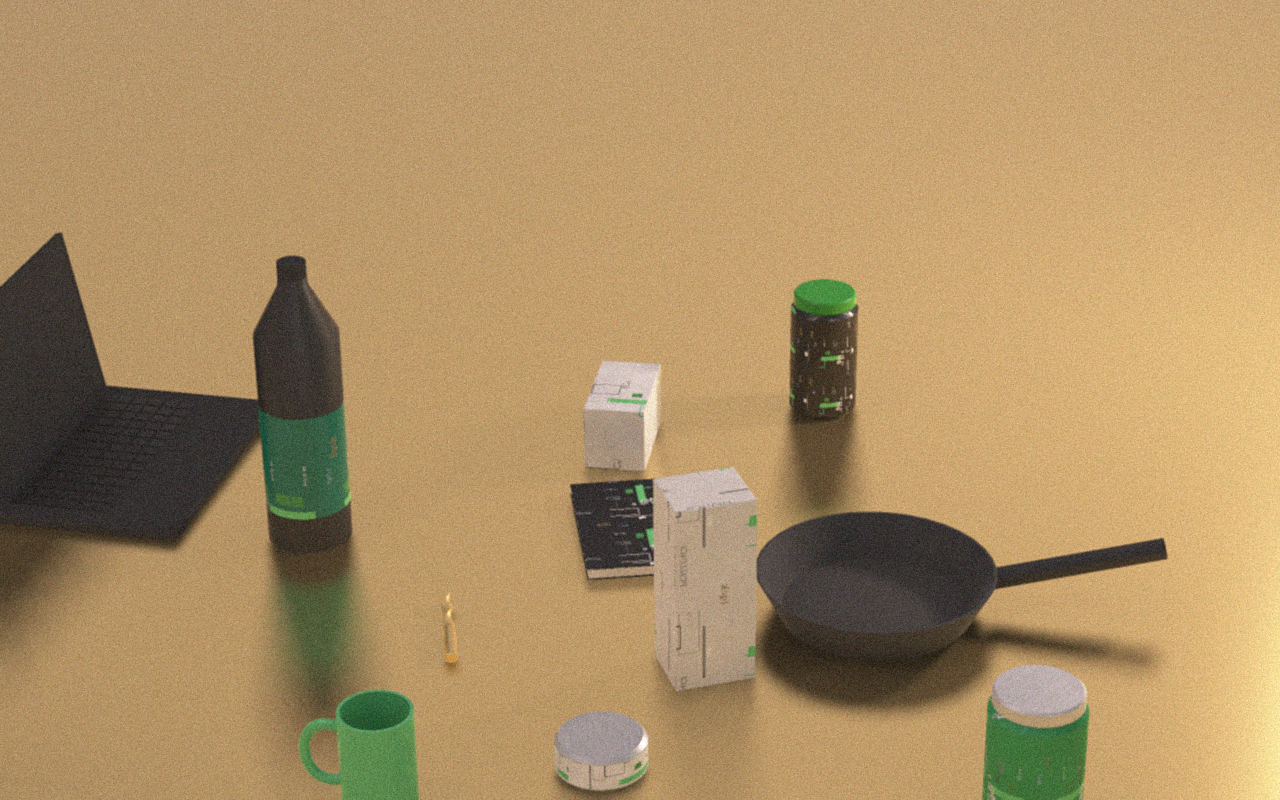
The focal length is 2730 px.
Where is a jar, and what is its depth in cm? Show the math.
Location: (1036, 735)
Edges: (986, 731), (1087, 736)
Size in pixels = sqrt((1087 - 986)**2 + (736 - 731)**2) = 101 px
True size ~ 8.4 cm
Depth = focal length * true size / size in pixels = 2730 * 8.4 / 101 = 227.0 cm
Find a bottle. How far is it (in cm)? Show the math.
Location: (302, 416)
Edges: (289, 256), (313, 552)
Size in pixels = sqrt((313 - 289)**2 + (552 - 256)**2) = 297 px
True size ~ 31.9 cm
Depth = focal length * true size / size in pixels = 2730 * 31.9 / 297 = 293.2 cm
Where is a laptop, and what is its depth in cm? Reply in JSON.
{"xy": [95, 427], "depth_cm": 306.3}
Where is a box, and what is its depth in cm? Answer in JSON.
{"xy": [622, 416], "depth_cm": 295.7}
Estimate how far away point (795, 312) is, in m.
3.051
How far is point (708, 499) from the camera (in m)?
2.521
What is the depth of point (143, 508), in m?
2.895
